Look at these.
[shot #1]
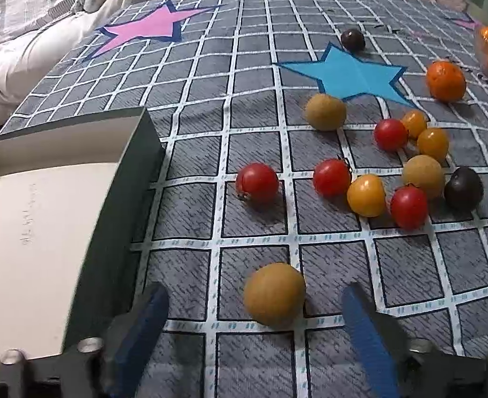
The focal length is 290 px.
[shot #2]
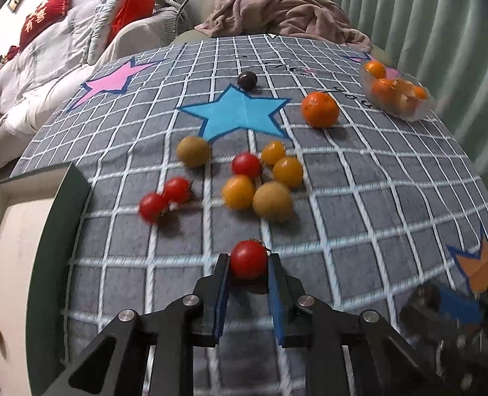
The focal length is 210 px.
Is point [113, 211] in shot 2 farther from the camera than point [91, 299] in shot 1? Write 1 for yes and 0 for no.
1

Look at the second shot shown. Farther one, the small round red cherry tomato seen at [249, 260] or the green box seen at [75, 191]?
the green box

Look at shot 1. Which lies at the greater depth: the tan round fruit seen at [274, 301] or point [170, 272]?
point [170, 272]

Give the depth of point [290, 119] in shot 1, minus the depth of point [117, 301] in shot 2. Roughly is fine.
0.09 m

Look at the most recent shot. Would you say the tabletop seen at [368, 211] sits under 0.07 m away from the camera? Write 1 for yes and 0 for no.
0

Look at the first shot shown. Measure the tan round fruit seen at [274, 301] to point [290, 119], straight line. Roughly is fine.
0.13 m

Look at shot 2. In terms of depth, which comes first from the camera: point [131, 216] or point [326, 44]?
point [131, 216]

